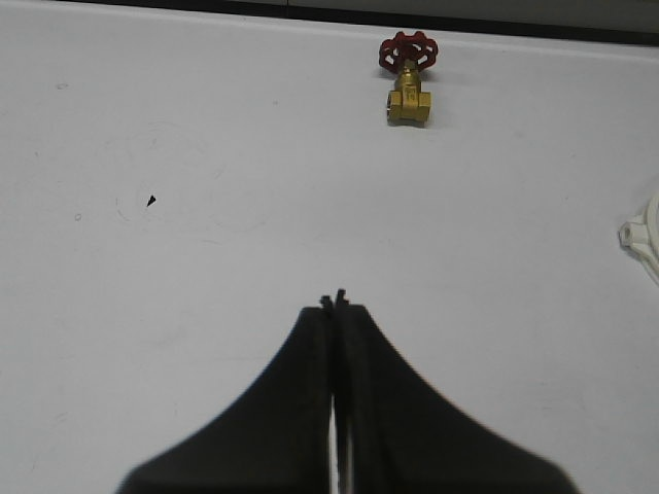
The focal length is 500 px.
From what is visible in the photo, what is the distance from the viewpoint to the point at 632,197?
409 mm

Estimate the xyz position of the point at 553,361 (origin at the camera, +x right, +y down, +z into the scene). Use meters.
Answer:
(0.145, 0.090, 0.331)

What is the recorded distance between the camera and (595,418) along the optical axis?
313 millimetres

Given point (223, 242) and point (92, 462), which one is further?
point (223, 242)

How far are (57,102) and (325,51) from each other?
24.1cm

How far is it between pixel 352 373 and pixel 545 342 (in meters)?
0.290

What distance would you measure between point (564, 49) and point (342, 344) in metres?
0.502

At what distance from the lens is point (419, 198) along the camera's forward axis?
0.397 m

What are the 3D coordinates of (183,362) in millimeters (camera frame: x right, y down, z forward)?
(-92, 87, 317)

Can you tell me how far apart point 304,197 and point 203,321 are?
0.121m

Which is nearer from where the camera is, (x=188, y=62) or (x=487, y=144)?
(x=487, y=144)

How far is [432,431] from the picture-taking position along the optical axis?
0.069m

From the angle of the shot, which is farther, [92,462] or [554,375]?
[554,375]

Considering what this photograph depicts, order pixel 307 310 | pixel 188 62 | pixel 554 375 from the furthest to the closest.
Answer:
pixel 188 62
pixel 554 375
pixel 307 310

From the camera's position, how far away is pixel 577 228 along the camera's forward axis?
0.389 meters

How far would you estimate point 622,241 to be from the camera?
382 mm

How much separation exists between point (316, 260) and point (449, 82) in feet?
0.744

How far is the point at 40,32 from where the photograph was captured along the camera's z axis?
18.75 inches

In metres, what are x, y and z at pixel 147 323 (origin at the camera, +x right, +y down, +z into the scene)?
(-0.118, 0.065, 0.329)

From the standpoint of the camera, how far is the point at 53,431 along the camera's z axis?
291 millimetres

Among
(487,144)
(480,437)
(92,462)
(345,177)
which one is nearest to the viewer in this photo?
(480,437)

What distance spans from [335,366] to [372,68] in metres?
0.408

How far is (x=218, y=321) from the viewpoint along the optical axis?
1.091ft
